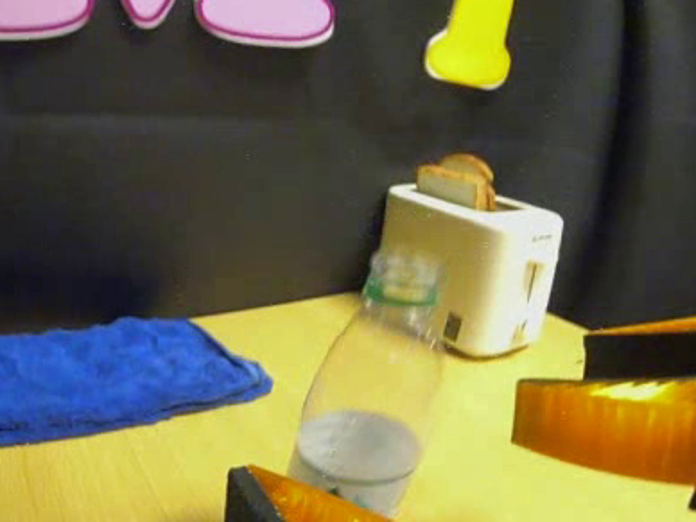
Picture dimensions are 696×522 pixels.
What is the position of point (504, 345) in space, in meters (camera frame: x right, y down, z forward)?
(0.175, 0.098, 0.598)

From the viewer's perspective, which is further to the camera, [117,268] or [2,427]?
[117,268]

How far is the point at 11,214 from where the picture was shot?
1.300 feet

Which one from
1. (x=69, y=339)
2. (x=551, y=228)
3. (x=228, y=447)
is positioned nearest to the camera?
(x=228, y=447)

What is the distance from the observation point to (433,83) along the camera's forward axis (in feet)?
1.995

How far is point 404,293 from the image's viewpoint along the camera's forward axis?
0.718ft

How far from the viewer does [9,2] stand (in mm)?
310

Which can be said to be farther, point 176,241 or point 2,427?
point 176,241

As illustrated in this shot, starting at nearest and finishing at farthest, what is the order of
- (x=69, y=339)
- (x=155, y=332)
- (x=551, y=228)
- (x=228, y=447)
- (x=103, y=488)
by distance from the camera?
(x=103, y=488) → (x=228, y=447) → (x=69, y=339) → (x=155, y=332) → (x=551, y=228)

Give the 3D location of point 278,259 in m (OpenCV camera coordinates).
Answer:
(-0.073, -0.002, 0.608)

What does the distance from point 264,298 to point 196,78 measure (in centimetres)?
28.8

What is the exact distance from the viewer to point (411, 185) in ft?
2.207

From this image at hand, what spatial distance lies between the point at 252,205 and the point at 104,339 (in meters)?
0.202

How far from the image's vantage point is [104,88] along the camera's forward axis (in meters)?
0.392

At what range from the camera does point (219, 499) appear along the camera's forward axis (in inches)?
13.99

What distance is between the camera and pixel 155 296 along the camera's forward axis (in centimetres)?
53.7

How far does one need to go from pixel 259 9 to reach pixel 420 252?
330mm

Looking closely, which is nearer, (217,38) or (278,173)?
(217,38)

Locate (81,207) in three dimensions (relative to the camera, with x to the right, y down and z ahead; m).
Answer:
(-0.218, -0.051, 0.433)

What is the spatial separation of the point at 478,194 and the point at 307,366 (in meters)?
0.256

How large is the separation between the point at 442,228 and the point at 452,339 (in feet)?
0.419

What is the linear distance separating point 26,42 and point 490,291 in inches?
18.96

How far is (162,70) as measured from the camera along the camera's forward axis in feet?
1.363
